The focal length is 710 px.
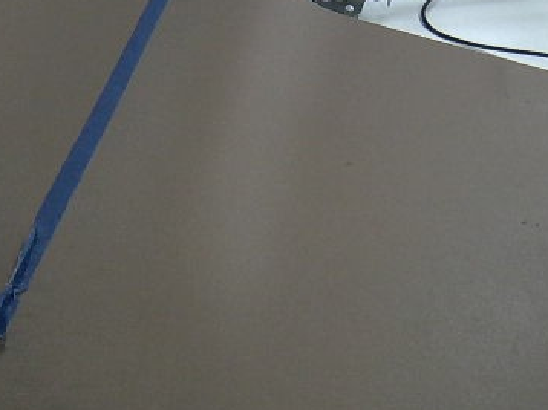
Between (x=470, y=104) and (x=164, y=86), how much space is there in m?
0.166

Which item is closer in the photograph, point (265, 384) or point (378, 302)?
point (265, 384)

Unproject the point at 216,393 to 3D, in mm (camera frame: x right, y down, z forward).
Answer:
(-22, 71, 265)

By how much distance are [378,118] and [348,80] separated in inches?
1.18

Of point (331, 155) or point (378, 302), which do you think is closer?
point (378, 302)

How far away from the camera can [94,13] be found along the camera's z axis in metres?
0.391

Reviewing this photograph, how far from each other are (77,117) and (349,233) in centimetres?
13.9

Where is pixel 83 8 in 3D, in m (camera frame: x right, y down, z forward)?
(-0.101, -0.104, 0.393)

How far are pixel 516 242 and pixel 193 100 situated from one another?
17.3cm

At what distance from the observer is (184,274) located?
0.973 ft

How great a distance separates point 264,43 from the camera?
398 millimetres

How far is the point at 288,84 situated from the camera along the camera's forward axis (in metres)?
0.381

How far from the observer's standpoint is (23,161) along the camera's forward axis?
1.054 ft

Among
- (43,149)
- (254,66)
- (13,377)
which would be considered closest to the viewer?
(13,377)

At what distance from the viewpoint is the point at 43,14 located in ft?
1.260

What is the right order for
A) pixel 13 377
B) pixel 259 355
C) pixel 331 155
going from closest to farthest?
pixel 13 377 < pixel 259 355 < pixel 331 155

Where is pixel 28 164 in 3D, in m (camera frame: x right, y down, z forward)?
(-0.108, -0.018, 0.321)

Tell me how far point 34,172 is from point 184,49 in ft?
0.363

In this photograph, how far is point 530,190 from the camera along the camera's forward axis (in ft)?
1.184

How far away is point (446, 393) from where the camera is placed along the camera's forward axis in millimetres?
280

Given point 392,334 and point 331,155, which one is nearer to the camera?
point 392,334

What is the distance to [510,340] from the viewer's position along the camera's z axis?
0.988 feet

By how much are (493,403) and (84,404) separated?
0.524ft
